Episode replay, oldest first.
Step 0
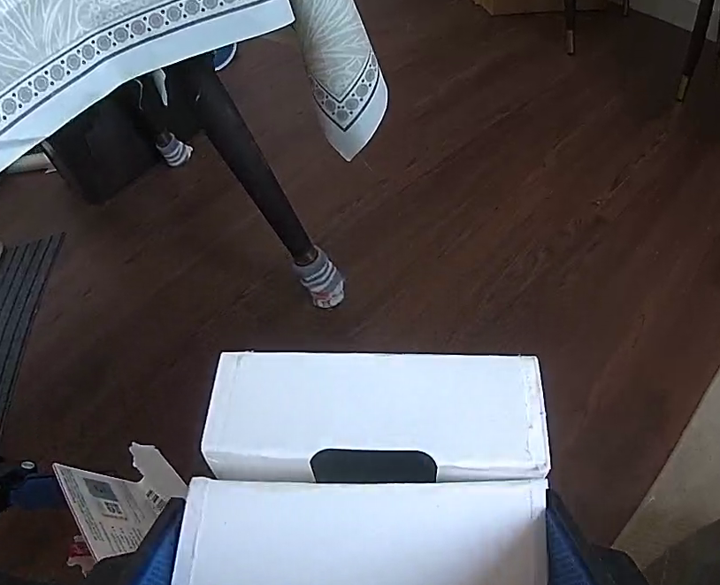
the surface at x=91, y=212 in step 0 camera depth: 1023 millimetres.
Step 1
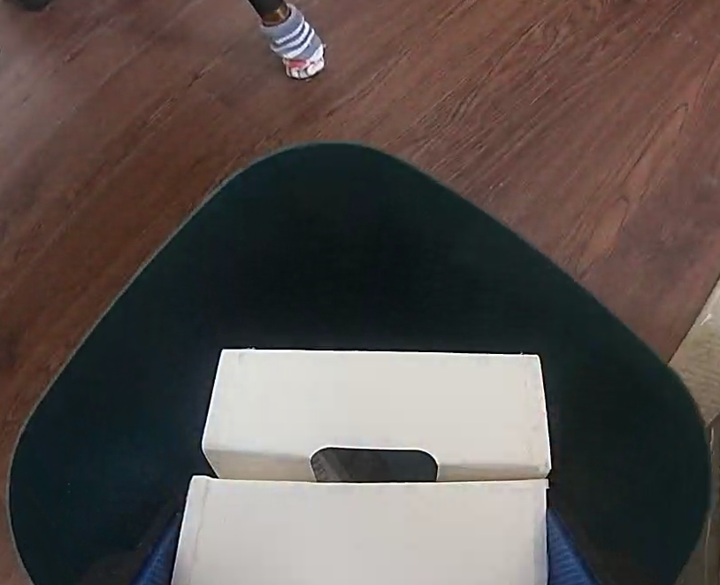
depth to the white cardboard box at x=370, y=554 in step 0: 93 millimetres.
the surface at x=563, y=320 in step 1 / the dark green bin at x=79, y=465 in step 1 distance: 185 millimetres.
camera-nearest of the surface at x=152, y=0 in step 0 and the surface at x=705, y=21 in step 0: The surface at x=152, y=0 in step 0.
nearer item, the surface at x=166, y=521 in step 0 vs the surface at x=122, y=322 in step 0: The surface at x=166, y=521 in step 0.
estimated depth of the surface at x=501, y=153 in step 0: 939 millimetres.
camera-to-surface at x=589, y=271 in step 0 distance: 742 millimetres.
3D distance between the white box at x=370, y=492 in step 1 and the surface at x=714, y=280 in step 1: 498 millimetres.
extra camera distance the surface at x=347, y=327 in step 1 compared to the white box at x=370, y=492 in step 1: 91 millimetres.
